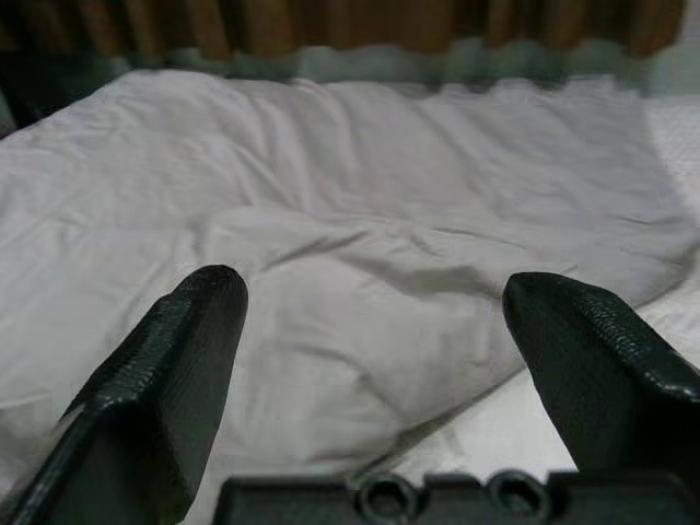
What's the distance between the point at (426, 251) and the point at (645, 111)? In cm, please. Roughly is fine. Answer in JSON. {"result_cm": 72}
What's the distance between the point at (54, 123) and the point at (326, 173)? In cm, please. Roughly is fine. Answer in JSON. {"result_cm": 68}
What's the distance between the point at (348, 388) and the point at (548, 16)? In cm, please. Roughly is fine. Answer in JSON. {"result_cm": 86}
